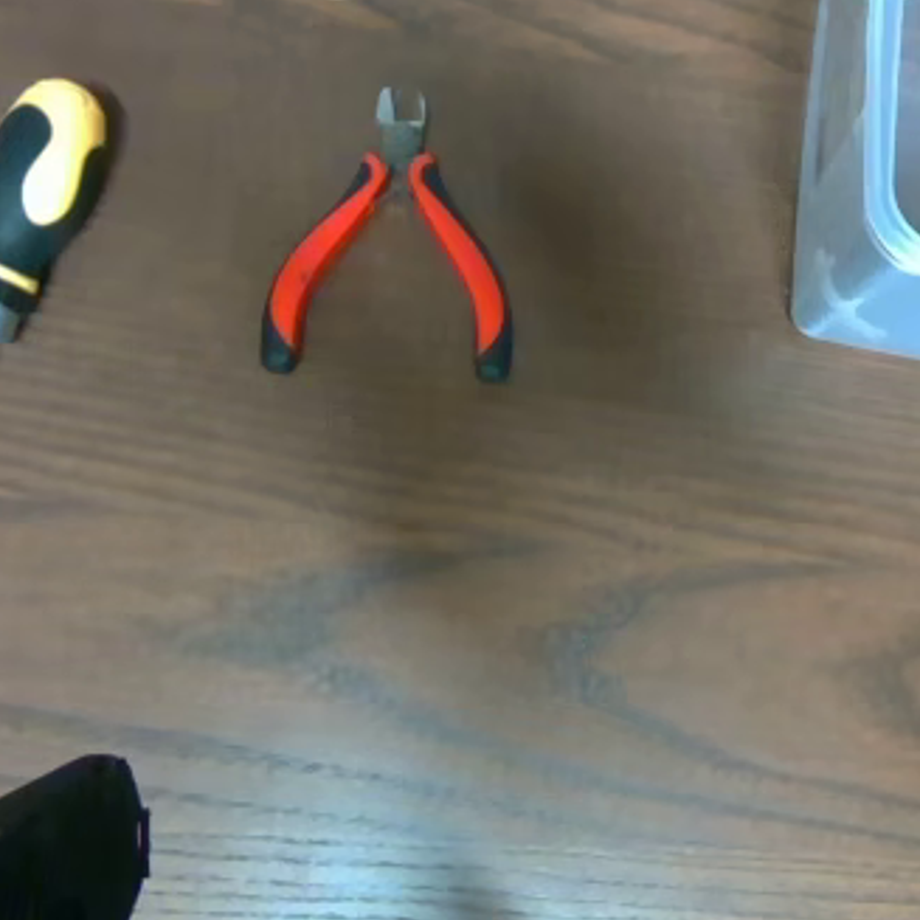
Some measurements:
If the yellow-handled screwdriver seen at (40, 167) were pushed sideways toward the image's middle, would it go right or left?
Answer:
Right
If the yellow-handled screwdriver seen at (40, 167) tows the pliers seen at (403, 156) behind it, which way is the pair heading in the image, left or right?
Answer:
Left
